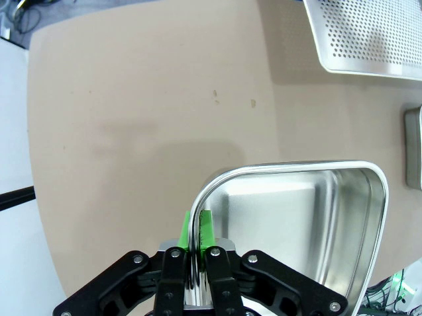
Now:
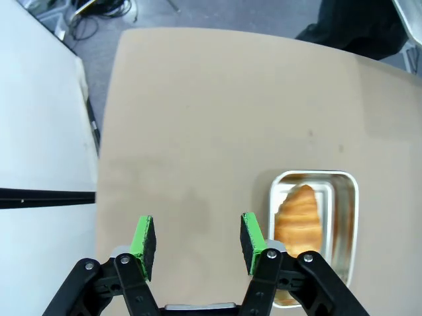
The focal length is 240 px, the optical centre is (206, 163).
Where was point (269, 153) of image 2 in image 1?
[172, 122]
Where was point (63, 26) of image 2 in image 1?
[8, 24]
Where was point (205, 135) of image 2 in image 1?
[109, 116]
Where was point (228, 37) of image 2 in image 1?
[122, 14]
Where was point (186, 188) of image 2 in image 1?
[101, 169]
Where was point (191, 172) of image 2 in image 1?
[103, 154]
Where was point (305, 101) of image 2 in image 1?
[206, 61]
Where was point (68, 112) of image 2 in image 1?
[24, 106]
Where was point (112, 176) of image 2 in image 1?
[42, 171]
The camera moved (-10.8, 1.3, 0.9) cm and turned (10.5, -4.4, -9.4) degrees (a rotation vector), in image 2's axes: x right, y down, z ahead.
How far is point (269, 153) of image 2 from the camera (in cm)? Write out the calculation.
Same point in image 1: (172, 122)
Lens distortion: small
Corrected for the turn = (172, 122) rotated by (-10.5, 4.4, 9.4) degrees = (194, 163)
Parallax in x = 194 - 269 = -75 px
Pixels from centre = 194 - 206 = -12 px
Depth = (focal length × move right - pixels from centre × move ahead) / parallax = (240 × (-10.8) - (-12) × 0.9) / (-75) = (-2592 - (-10.8)) / (-75) = -2581.2 / (-75) = 34.4 cm
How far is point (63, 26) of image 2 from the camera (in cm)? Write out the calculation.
Same point in image 1: (8, 24)
Lens distortion: too large to triangulate
Depth ≈ 121.1 cm
